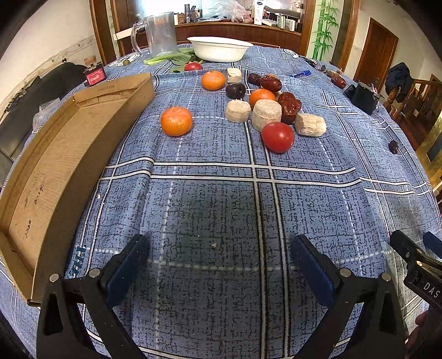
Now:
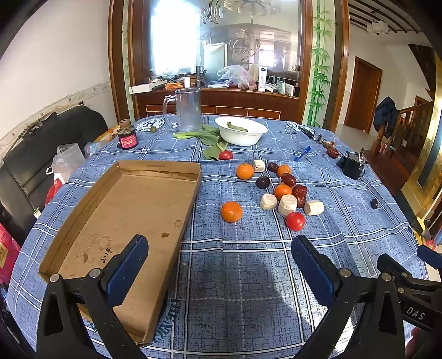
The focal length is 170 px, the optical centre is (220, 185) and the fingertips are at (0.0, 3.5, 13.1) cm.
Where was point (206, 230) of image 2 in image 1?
[135, 148]
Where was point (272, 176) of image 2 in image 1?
[252, 88]
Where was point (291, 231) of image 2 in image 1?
[271, 153]
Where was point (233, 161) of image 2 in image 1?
[201, 72]
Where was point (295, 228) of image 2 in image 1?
[276, 146]
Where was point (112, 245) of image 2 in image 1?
[44, 182]
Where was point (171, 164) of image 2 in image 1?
[121, 81]
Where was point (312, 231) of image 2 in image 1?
[306, 157]
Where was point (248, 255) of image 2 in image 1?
[189, 184]
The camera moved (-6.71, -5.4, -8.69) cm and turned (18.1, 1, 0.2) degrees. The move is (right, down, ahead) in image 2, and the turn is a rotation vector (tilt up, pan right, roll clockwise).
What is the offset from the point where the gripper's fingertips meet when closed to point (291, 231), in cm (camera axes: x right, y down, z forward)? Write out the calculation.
In image 1: (271, 153)
Lens distortion: too large to triangulate
Depth by eye ≈ 24.6 cm
Right of the camera ≈ 11.3 cm
Down from the camera ≈ 7.3 cm
From the fingertips = (right, down, depth) - fingertips = (11.3, 7.3, 24.6) - (0.0, 3.5, 13.1) = (11.3, 3.8, 11.5) cm
Between the fingers? no
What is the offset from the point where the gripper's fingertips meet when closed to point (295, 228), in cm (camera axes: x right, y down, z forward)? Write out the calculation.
In image 1: (276, 146)
Lens distortion: too large to triangulate
Depth by eye ≈ 23.6 cm
Right of the camera ≈ 11.5 cm
Down from the camera ≈ 6.5 cm
From the fingertips = (right, down, depth) - fingertips = (11.5, 6.5, 23.6) - (0.0, 3.5, 13.1) = (11.5, 3.0, 10.5) cm
Between the fingers? no
